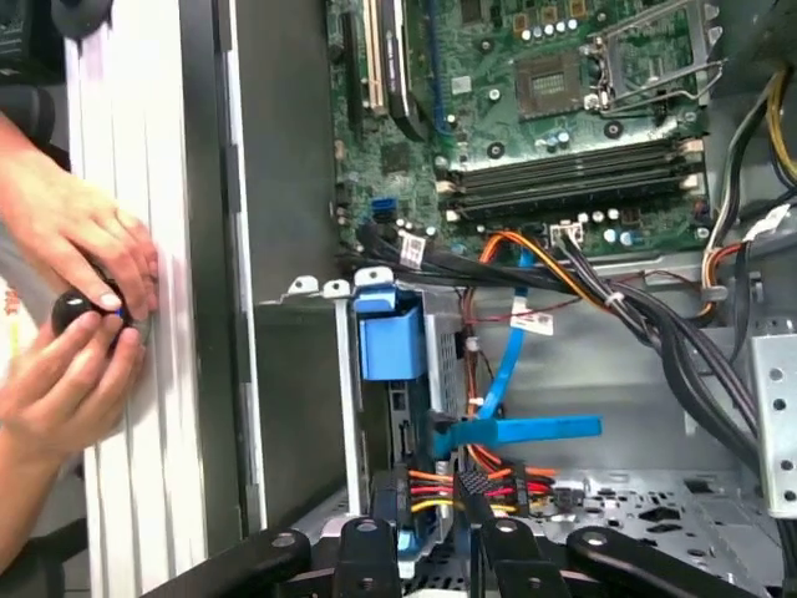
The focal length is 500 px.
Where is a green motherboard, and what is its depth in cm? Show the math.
Position in the image: (502, 74)
Opposite edges: (335, 129), (705, 129)
Apparent size = 705 - 335 = 370 px
Physical size ≈ 24.7 cm
Depth = focal length × physical size / apparent size = 500 × 24.7 / 370 = 33.4 cm
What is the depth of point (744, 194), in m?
0.29
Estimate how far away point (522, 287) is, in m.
0.29
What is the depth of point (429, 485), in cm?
20.3
